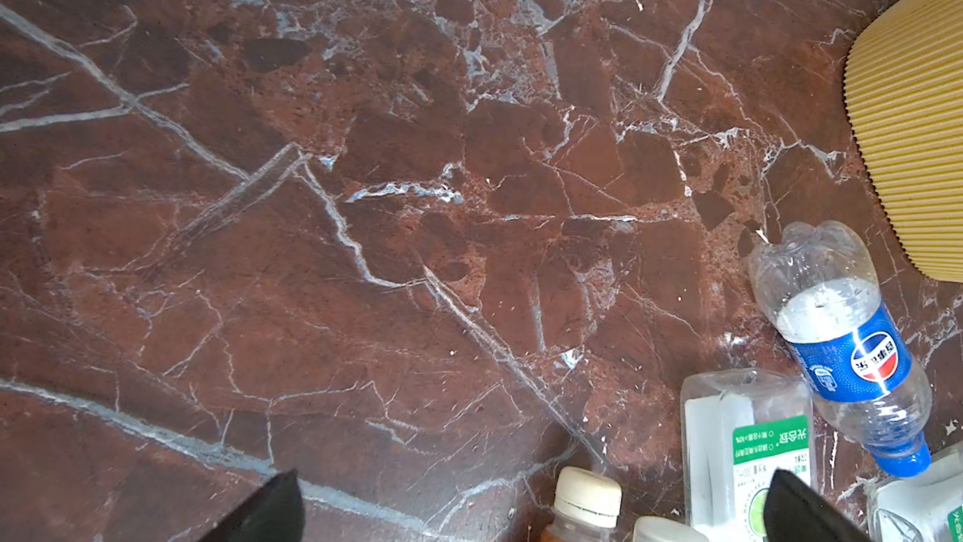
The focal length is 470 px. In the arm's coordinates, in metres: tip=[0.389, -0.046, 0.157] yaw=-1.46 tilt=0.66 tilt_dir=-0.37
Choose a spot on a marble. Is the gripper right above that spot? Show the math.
Marble: pixel (352, 122)
Going straight down, the gripper lands at: (428, 378)
Gap right in the image ~ -0.038 m
Gap up in the image ~ 0.116 m
Image right, in the arm's axes = (cos(yaw), sin(yaw)) = (cos(-1.46), sin(-1.46)) = (0.111, -0.994)
Image up, in the arm's axes = (-sin(yaw), cos(yaw)) = (0.994, 0.111)
Move = gap right * image right + gap up * image up = -0.038 * (0.111, -0.994) + 0.116 * (0.994, 0.111) = (0.111, 0.051) m
Goal = tip + move = (0.389, -0.046) + (0.111, 0.051) = (0.500, 0.005) m
Length of the move = sqrt(0.111**2 + 0.051**2) = 0.122 m
Lined up (within 0.02 m)? 0.122 >= 0.02, so no
